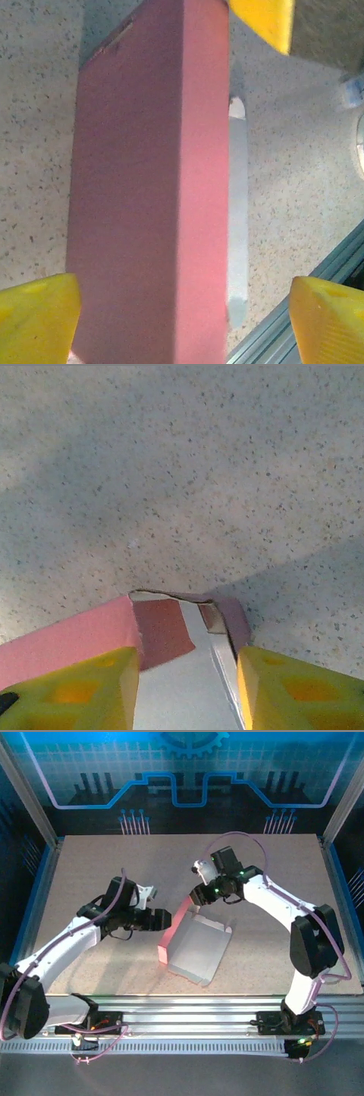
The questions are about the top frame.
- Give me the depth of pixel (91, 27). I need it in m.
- 0.241 m.
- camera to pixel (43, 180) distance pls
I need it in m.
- 0.213 m.
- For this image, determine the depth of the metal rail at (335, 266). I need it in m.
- 0.436 m.
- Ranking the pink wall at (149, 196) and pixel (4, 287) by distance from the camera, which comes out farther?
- Pixel (4, 287).
